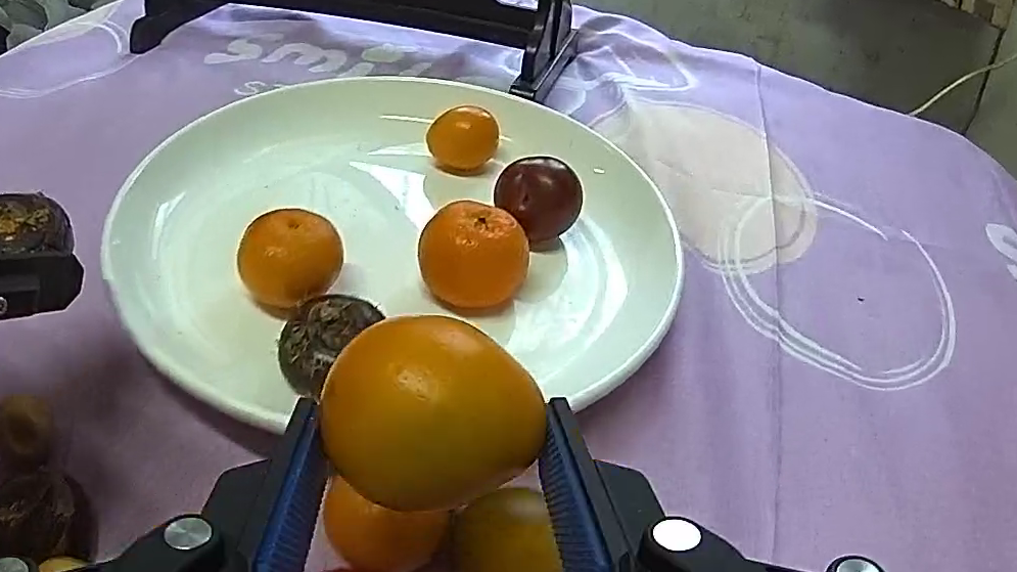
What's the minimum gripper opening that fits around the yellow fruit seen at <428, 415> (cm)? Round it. 4 centimetres
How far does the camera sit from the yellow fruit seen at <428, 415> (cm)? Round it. 10 centimetres
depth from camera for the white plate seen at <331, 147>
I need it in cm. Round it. 35 centimetres
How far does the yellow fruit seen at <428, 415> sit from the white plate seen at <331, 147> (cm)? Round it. 27 centimetres
